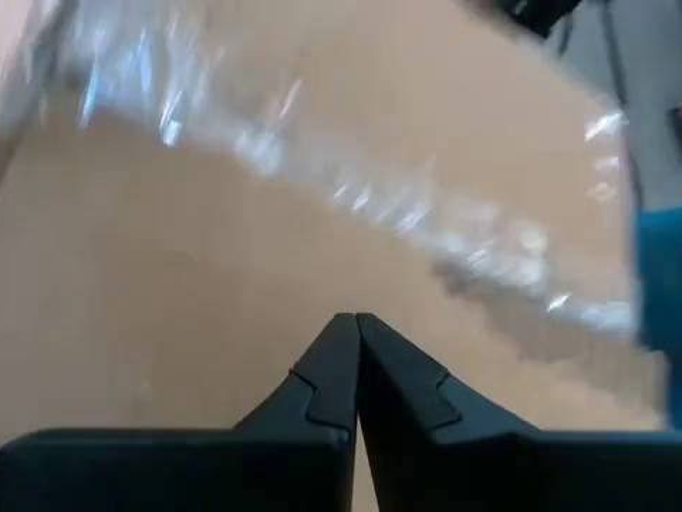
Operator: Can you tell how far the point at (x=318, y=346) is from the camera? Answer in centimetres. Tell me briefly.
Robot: Roughly 8.7 cm.
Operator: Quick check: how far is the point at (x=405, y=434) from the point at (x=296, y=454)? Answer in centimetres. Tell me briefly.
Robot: Around 3.7 cm.
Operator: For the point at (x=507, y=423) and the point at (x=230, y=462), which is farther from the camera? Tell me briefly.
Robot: the point at (x=507, y=423)
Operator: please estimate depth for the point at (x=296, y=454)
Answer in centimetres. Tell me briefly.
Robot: Roughly 3.4 cm from the viewpoint.
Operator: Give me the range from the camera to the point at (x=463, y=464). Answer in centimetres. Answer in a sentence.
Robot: It's 4.8 cm away.
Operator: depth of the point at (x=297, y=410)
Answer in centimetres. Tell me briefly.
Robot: Somewhere near 6.2 cm.
